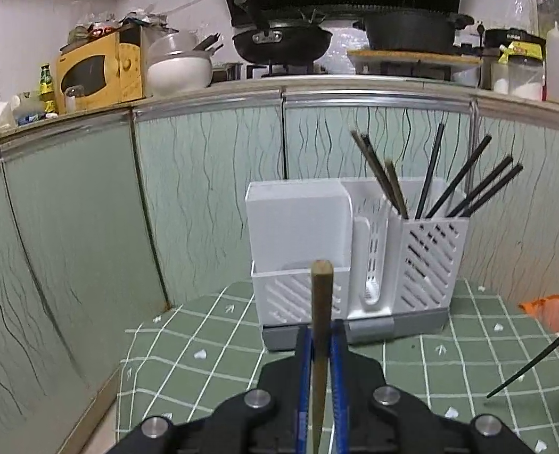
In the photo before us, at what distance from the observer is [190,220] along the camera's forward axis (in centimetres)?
93.6

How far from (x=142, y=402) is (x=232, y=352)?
129mm

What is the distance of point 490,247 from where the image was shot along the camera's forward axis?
71.8cm

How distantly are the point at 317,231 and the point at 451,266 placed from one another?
16.2 cm

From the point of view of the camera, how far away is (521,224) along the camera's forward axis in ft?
2.203

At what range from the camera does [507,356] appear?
0.313 m

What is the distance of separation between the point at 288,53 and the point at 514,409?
1.017m

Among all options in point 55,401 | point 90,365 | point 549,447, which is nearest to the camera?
point 549,447

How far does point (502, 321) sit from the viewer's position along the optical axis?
376 millimetres

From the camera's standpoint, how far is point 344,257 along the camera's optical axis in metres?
0.336

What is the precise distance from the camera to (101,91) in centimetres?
101.2

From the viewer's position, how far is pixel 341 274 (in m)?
0.337

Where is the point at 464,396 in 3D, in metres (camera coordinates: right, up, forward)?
(0.195, -0.179, 0.274)

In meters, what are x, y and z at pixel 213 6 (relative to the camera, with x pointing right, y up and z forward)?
(-0.322, 0.988, 1.203)

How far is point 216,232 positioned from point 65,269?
1.435ft

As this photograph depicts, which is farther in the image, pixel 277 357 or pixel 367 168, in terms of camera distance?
pixel 367 168

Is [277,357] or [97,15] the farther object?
[97,15]

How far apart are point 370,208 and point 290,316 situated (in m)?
0.161

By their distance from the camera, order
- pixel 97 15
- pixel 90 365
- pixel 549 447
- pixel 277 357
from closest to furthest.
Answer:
pixel 549 447 < pixel 277 357 < pixel 90 365 < pixel 97 15

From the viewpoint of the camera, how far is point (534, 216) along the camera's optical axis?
2.145 ft

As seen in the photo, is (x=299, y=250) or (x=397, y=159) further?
(x=397, y=159)

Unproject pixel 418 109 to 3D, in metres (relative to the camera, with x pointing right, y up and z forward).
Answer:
(0.308, 0.276, 0.667)

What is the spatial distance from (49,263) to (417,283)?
2.400 feet
